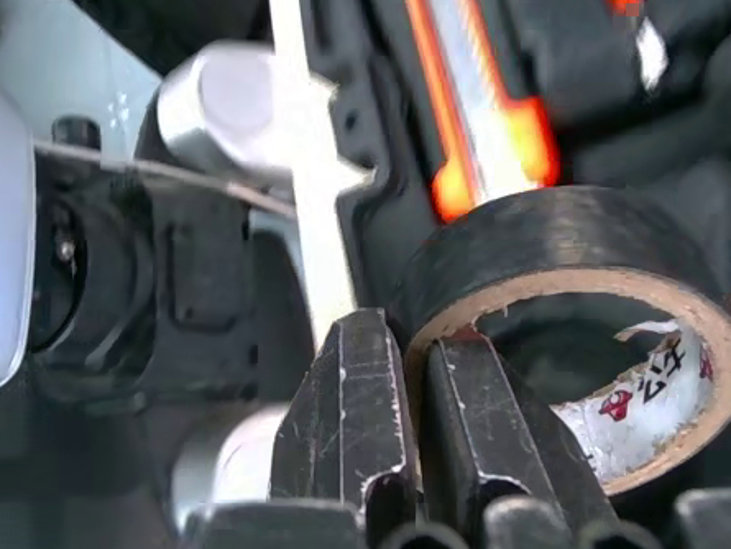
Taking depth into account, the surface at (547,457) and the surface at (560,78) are 11.2 cm apart.
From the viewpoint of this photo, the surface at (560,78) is 15.3 cm away.
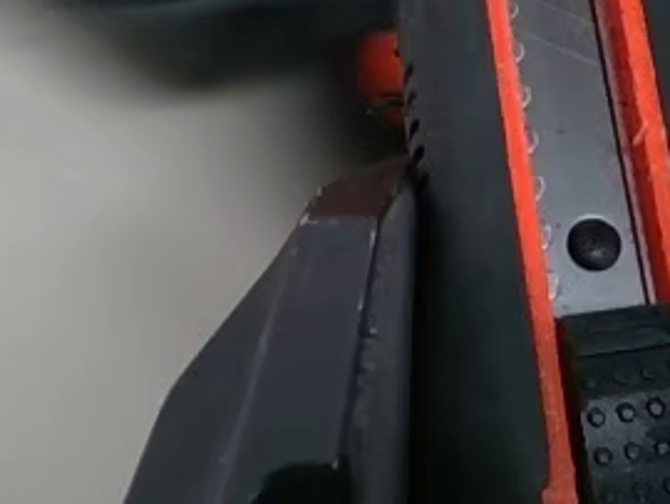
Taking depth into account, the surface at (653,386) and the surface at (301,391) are 3.0 cm apart.
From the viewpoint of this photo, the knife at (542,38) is 9.3 cm away.
